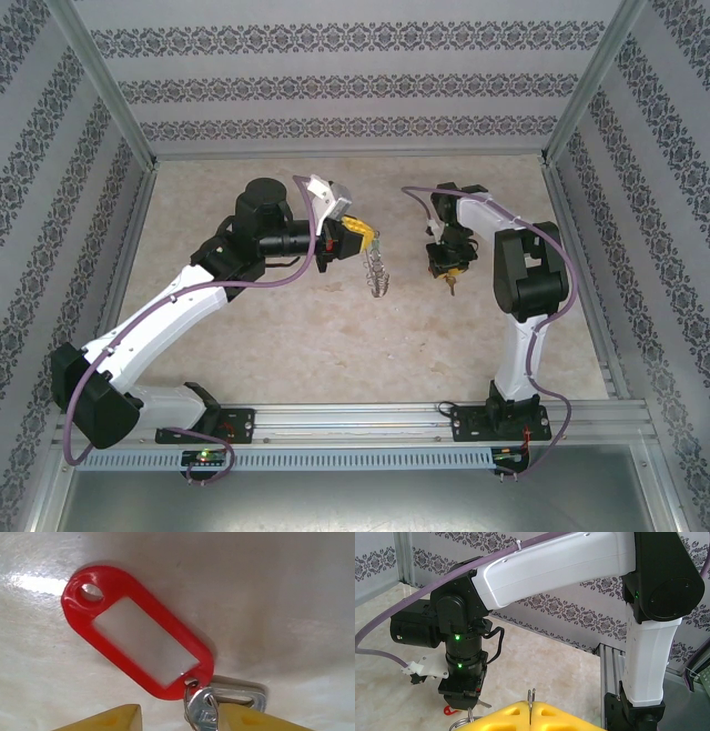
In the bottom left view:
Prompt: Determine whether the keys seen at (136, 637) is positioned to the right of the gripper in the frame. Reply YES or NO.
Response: NO

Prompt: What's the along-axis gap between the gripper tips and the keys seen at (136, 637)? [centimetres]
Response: Approximately 0.9 cm.

